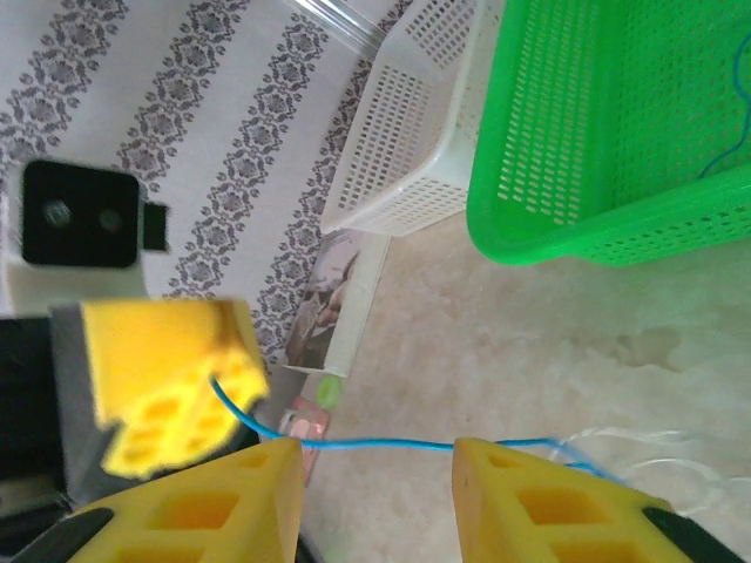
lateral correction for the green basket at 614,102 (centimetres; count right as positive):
+19
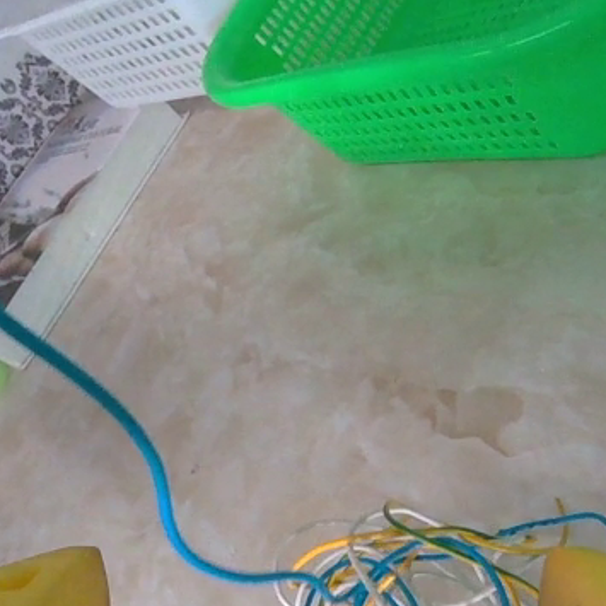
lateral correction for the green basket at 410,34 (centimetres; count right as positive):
+6
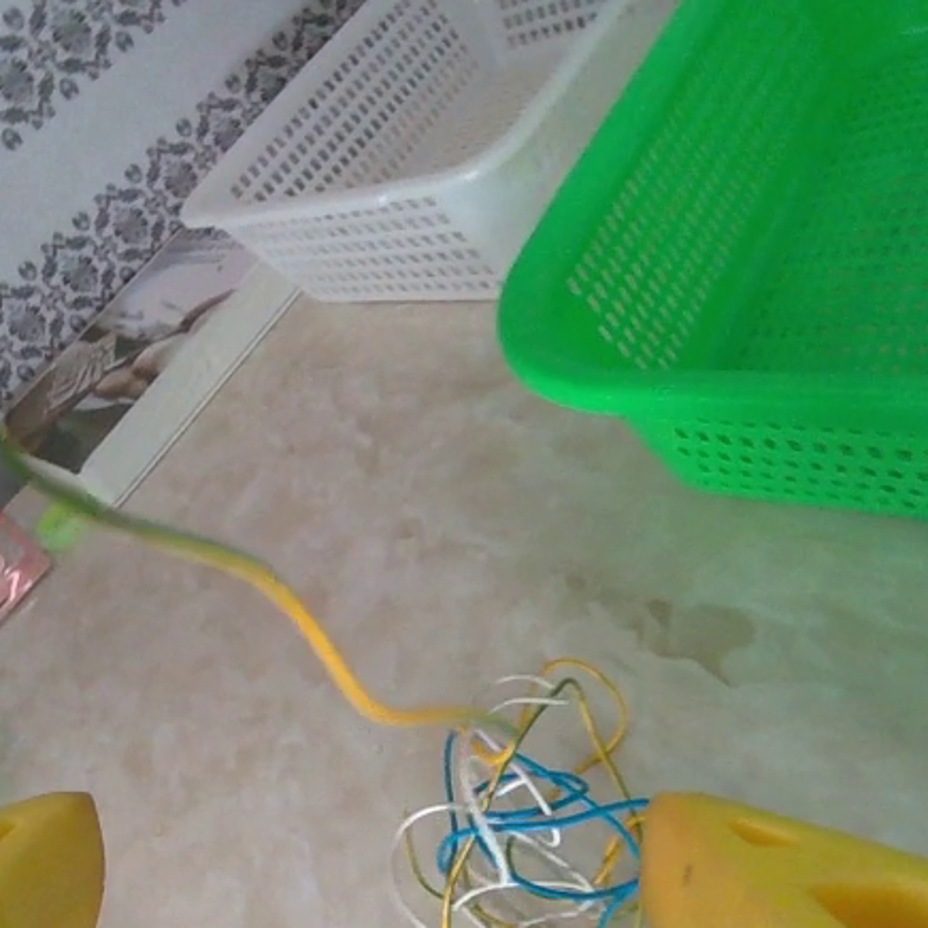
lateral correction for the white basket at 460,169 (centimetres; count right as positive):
+4
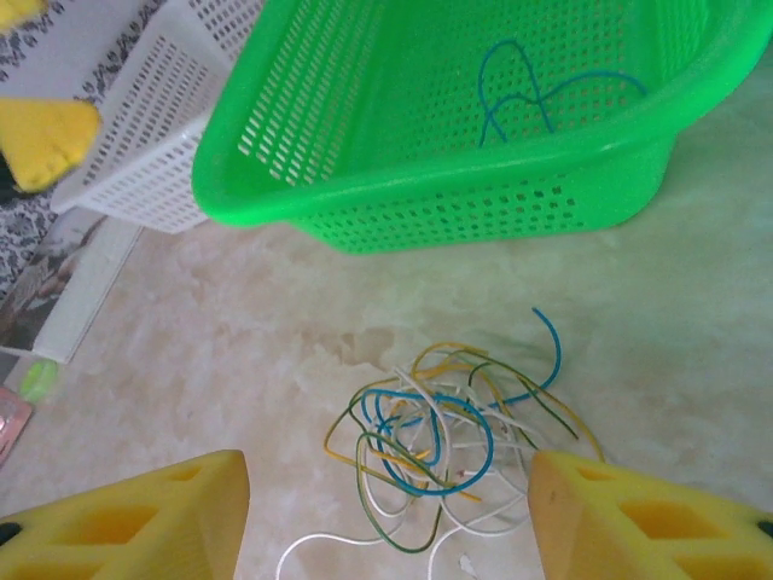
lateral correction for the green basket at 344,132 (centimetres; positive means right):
-3
